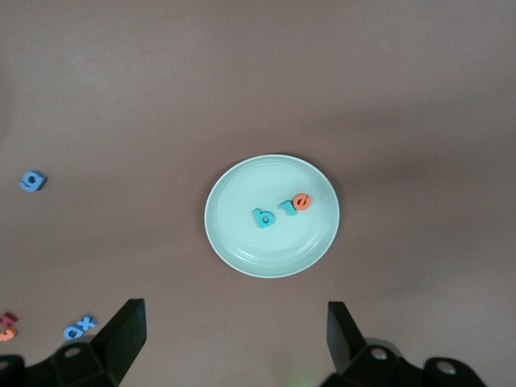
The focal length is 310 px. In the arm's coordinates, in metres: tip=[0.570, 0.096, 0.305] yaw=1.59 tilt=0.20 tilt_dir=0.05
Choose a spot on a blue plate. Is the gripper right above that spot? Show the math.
Blue plate: at (278, 250)
Spot straight below the gripper: (248, 170)
Offset right in the picture ≈ 0.044 m
Offset up in the picture ≈ -0.133 m
Picture right, in the arm's axes = (cos(yaw), sin(yaw)) = (cos(1.59), sin(1.59)) = (-0.019, 1.000)
Picture up, in the arm's axes = (-sin(yaw), cos(yaw)) = (-1.000, -0.019)
Move = offset right * picture right + offset up * picture up = 0.044 * (-0.019, 1.000) + (-0.133) * (-1.000, -0.019) = (0.132, 0.047) m
Target = tip + move = (0.570, 0.096) + (0.132, 0.047) = (0.702, 0.143) m
Length of the move = sqrt(0.132^2 + 0.047^2) = 0.140 m
Lined up (within 0.02 m)? 0.140 >= 0.02, so no
